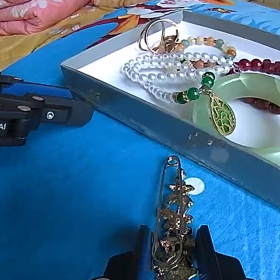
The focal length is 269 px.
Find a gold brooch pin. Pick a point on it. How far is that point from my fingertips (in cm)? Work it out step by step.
Where the fingertips would meet: at (173, 243), depth: about 12.9 cm
Gold brooch pin: at (175, 221), depth: about 12.9 cm
Forward = object depth - fingertip depth = 12.9 - 12.9 = 0.0 cm
Right of the fingertips: about 0.1 cm
Down from the fingertips: about -1.1 cm
Distance = sqrt(forward^2 + right^2 + down^2) = sqrt(0.0^2 + 0.1^2 + (-1.1)^2) = 1.1 cm
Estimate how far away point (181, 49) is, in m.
0.246
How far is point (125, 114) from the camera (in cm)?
17.6
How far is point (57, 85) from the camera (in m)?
0.231
